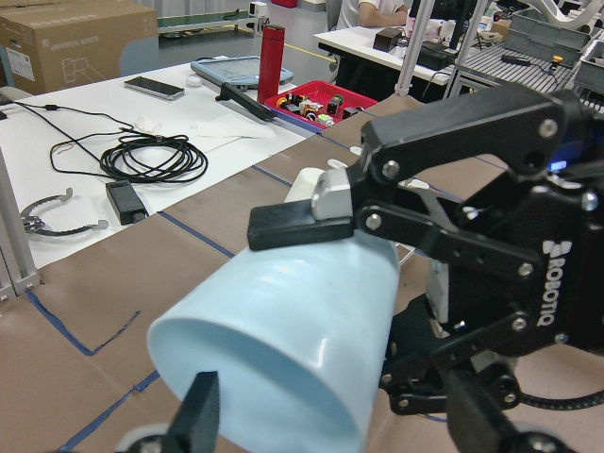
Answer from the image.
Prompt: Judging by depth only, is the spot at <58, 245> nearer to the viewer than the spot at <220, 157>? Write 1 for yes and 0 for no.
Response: 1

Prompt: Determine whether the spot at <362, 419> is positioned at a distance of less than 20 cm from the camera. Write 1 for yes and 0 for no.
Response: 1

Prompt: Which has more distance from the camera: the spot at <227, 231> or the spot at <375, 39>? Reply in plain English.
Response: The farther one is the spot at <375, 39>.

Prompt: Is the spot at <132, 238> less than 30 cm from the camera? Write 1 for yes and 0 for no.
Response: 0

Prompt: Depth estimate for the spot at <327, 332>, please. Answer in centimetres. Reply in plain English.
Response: The camera is 12.6 cm from the spot at <327, 332>.

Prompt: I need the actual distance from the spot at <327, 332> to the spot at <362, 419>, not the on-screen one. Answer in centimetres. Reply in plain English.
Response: Around 2.9 cm.

